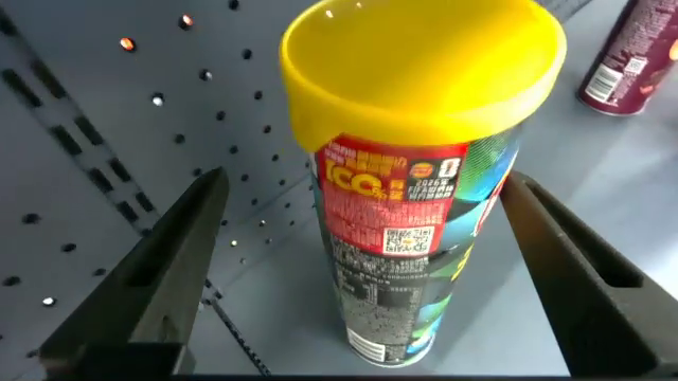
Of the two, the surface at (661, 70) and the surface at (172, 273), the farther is the surface at (661, 70).
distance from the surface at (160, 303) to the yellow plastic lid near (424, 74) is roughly 7.5 centimetres
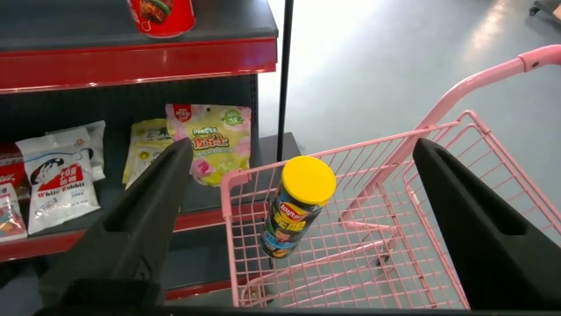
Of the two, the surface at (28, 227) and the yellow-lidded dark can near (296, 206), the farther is the surface at (28, 227).
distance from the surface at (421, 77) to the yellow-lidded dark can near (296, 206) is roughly 174.8 centimetres
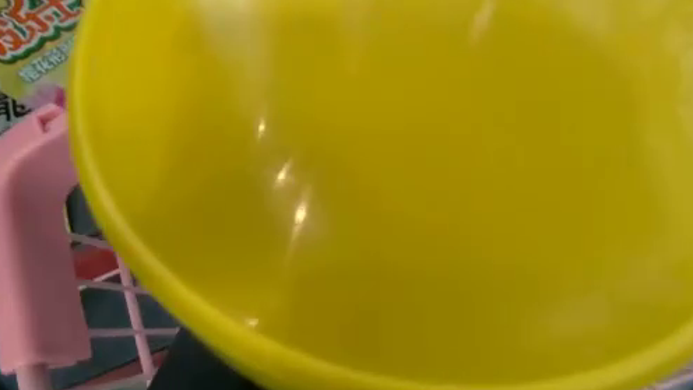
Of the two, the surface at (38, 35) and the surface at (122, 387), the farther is the surface at (122, 387).
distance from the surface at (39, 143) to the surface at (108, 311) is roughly 72.8 centimetres
